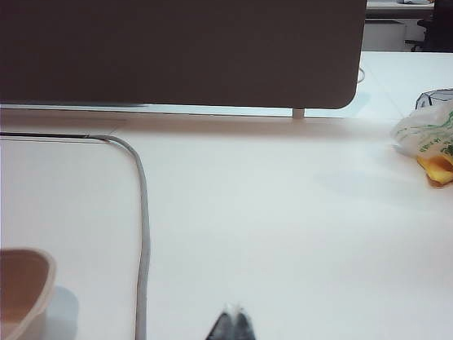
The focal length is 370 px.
Prompt: How far forward along the tool axis does the lunch box at (23, 304) sit relative to the gripper's fingertips?
Response: 129mm.

Prompt: Where does the lunch box at (23, 304) sit laterally compared with the fingertips?
Response: 184mm left.

